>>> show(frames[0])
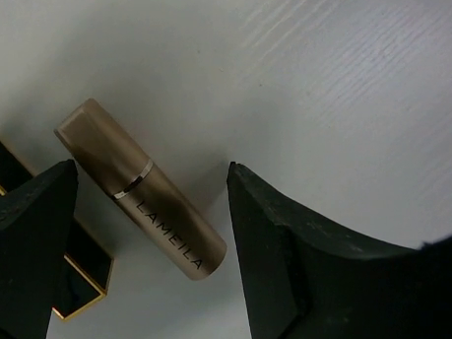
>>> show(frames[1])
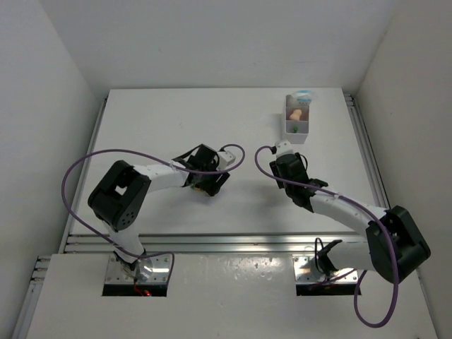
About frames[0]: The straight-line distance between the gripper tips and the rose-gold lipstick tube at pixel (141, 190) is 1.2 centimeters.
